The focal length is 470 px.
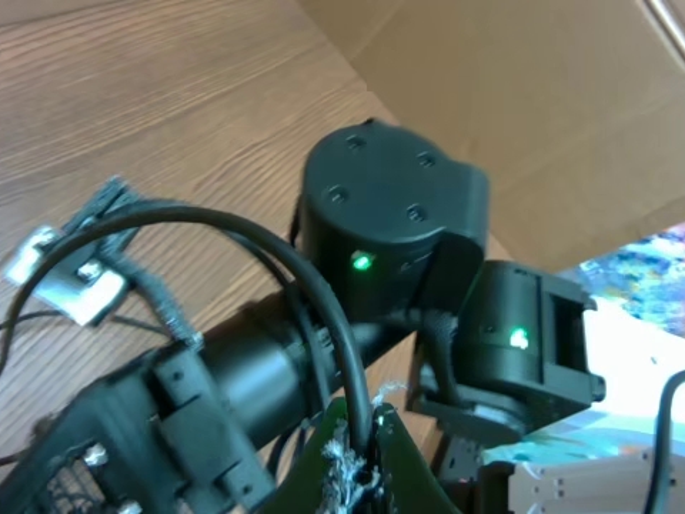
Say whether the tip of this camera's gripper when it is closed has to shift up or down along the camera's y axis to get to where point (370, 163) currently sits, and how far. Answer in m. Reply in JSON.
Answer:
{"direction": "up", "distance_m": 0.068}

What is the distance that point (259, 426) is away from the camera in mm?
191

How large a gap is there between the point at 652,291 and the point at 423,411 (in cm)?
88.5

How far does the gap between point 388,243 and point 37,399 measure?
1.335 feet

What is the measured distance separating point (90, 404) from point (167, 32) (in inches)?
25.85

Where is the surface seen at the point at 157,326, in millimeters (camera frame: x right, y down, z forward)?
(-195, 73, 501)

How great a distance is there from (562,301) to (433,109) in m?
0.72

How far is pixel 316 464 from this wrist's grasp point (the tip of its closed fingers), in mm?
31

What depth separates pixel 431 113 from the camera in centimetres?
88.9

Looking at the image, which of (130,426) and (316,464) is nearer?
(316,464)

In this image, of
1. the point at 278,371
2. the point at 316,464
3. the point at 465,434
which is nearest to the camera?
the point at 316,464

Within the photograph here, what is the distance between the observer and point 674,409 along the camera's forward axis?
0.722 ft

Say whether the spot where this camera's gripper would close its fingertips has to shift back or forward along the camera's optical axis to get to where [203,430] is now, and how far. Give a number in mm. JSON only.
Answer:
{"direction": "forward", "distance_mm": 64}

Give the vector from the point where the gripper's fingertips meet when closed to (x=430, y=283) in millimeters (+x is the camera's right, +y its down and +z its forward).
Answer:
(30, -24, 84)

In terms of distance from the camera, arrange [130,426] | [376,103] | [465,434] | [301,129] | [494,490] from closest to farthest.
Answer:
[130,426] < [465,434] < [494,490] < [301,129] < [376,103]

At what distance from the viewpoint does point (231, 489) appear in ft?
0.52

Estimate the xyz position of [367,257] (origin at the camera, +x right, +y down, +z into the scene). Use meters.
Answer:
(0.009, 0.000, 0.159)

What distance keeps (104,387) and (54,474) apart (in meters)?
0.03

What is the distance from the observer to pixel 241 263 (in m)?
0.59

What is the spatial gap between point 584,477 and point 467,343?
0.897 feet

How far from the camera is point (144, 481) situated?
6.16 inches

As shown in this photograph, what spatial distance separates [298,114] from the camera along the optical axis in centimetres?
76.6

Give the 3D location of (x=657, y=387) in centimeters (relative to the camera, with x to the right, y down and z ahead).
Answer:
(15.9, 6.6, 22.3)

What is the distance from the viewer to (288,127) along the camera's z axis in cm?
74.0

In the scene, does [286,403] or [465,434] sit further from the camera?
[465,434]

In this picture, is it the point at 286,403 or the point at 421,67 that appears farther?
the point at 421,67

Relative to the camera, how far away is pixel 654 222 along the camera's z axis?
0.80m
